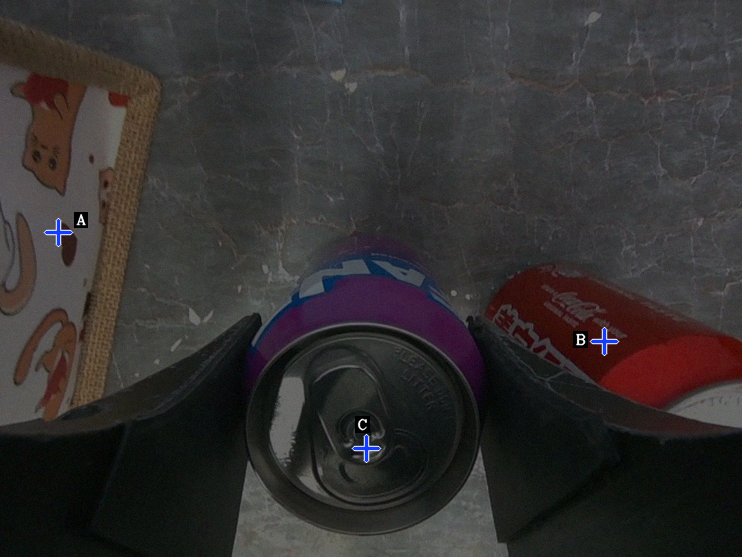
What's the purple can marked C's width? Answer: 2.4in.
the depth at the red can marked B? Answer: 5.2in.
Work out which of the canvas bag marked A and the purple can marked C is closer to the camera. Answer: The purple can.
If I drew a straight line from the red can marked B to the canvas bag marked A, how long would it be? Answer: 7.1in.
